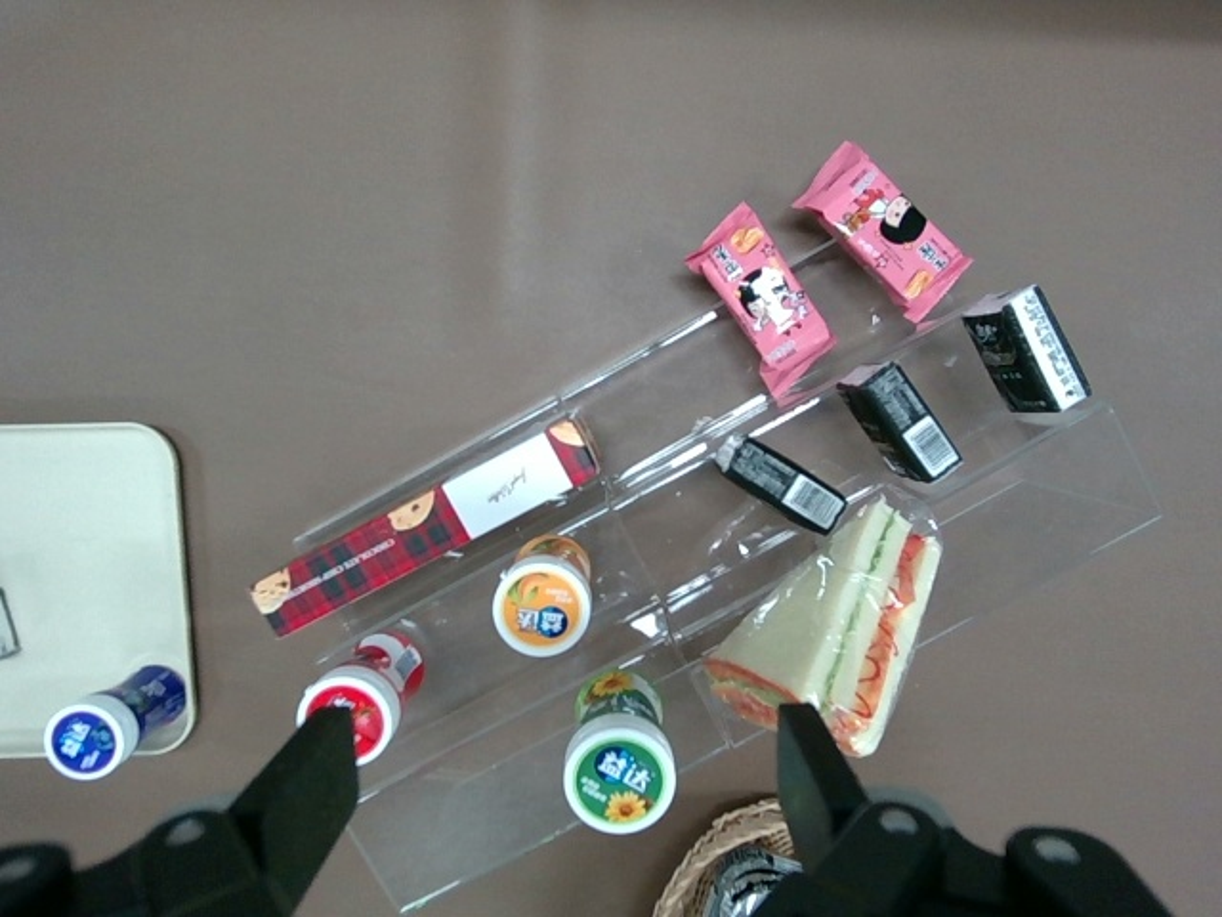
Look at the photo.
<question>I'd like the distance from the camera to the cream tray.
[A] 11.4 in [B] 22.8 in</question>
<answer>B</answer>
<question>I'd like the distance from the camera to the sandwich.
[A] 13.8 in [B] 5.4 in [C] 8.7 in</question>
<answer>A</answer>
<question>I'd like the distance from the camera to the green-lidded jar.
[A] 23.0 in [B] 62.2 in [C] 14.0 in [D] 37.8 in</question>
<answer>C</answer>
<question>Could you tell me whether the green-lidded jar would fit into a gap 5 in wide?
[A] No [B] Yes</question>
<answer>B</answer>
